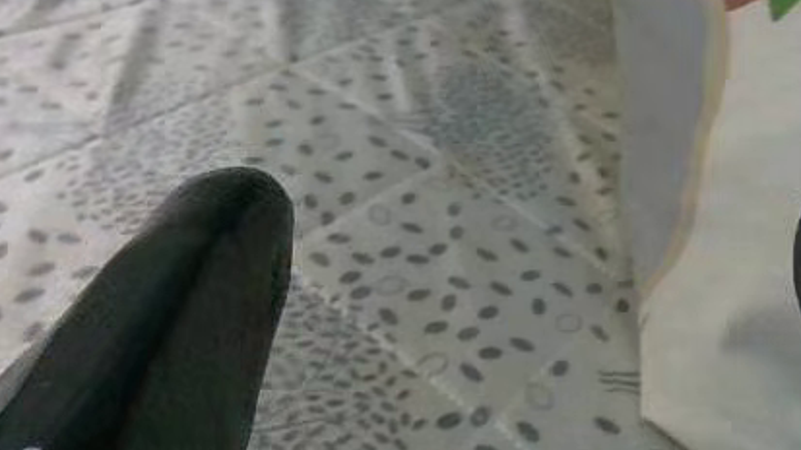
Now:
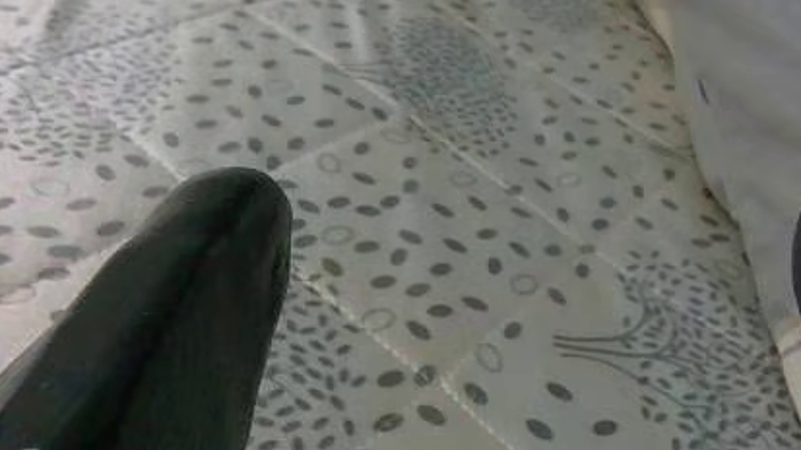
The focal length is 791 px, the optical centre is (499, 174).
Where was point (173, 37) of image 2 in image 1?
[227, 101]
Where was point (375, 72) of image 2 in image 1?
[416, 122]
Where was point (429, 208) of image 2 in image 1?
[474, 253]
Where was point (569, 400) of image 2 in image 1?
[616, 434]
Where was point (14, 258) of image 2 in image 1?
hidden
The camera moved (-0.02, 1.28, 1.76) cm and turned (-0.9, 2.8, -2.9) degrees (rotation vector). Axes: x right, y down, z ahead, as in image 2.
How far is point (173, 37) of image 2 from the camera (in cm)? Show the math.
Same point in image 1: (227, 101)
Lens distortion: small
Corrected for the turn = (227, 101) rotated by (0.9, -2.8, 2.9) degrees = (187, 72)
Parallax in y = 72 − 37 = 35 px
Pixels from centre = 72 − 174 = -102 px
Depth = (focal length × move down − pixels from centre × move ahead) ÷ parallax = (791 × 1.28 − (-102) × 1.76) ÷ 35 = (1012.48 − (-179.52)) ÷ 35 = 1192 ÷ 35 = 34.1 cm
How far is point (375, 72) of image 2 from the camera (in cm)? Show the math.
Same point in image 1: (416, 122)
Lens distortion: small
Corrected for the turn = (416, 122) rotated by (0.9, -2.8, 2.9) degrees = (380, 104)
Parallax in y = 104 − 72 = 32 px
Pixels from centre = 104 − 174 = -70 px
Depth = (focal length × move down − pixels from centre × move ahead) ÷ parallax = (791 × 1.28 − (-70) × 1.76) ÷ 32 = (1012.48 − (-123.2)) ÷ 32 = 1135.68 ÷ 32 = 35.5 cm
